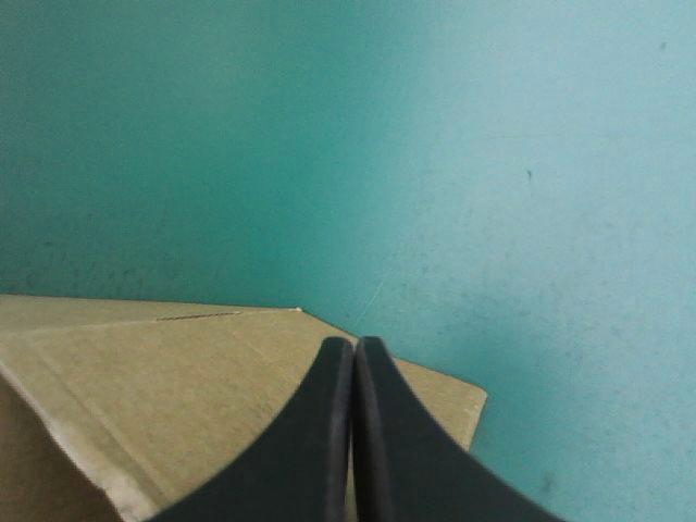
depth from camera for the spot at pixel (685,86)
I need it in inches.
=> About 9.7in
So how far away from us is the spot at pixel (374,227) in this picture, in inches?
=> About 10.8in
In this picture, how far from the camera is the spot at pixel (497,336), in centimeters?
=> About 25.3cm
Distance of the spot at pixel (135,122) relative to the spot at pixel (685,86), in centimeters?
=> About 28.9cm
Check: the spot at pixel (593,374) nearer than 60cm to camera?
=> Yes
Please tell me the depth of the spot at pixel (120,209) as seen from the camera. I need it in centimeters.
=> About 31.7cm
